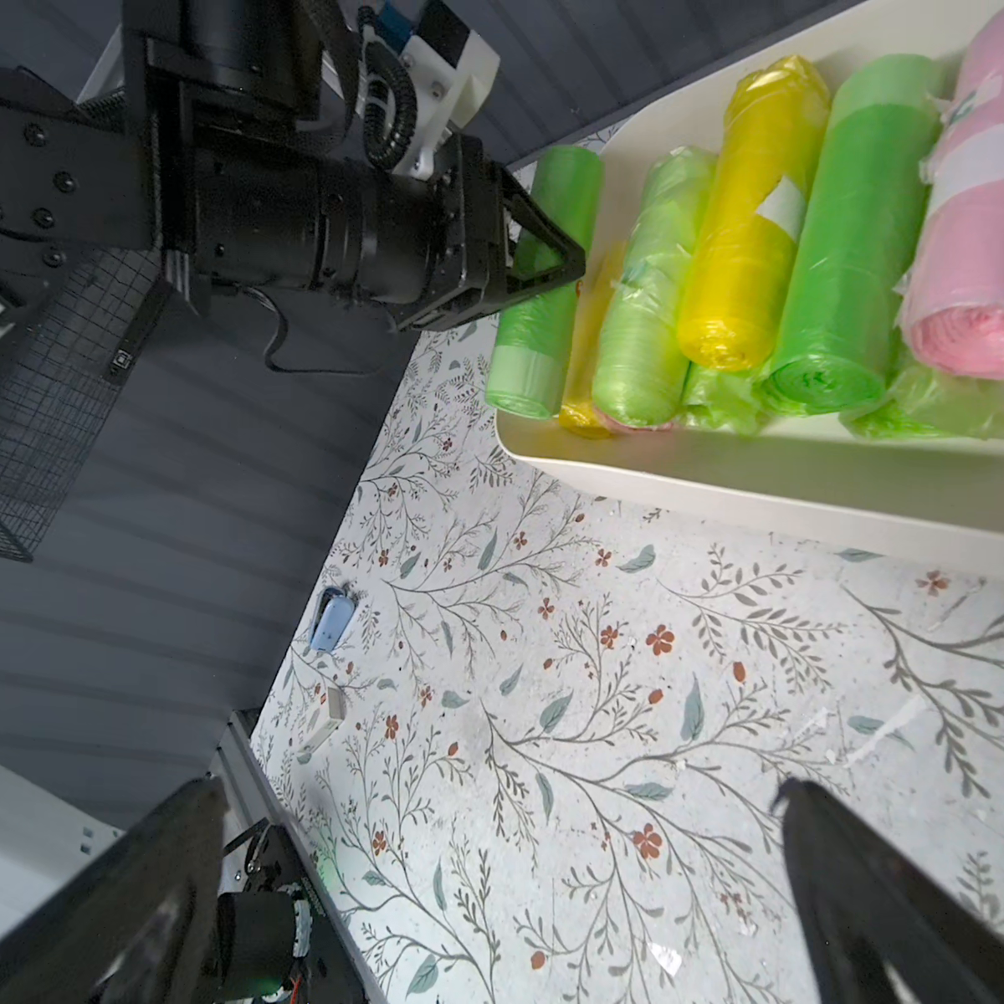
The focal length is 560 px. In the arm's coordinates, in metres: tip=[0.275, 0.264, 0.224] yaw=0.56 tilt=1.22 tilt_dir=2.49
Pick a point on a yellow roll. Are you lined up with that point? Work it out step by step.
Yellow roll: pixel (775, 123)
Where the gripper would land if lowered vertically: (883, 878)
Error right in the image ≈ 0.080 m (measured parallel to the ground, though from here the point appears left of the landing spot)
Error up in the image ≈ 0.291 m
Image right, in the arm's axes = (cos(yaw), sin(yaw)) = (cos(0.56), sin(0.56)) = (0.847, 0.531)
Image up, in the arm's axes = (-sin(yaw), cos(yaw)) = (-0.531, 0.847)
Move = error right · image right + error up · image up = 0.080 · (0.847, 0.531) + 0.291 · (-0.531, 0.847) = (-0.087, 0.289) m
Target = tip + move = (0.275, 0.264) + (-0.087, 0.289) = (0.188, 0.553) m
Distance to move = √((-0.087)² + 0.289²) = 0.302 m
Lined up (within 0.02 m)? 0.302 ≥ 0.02, so no
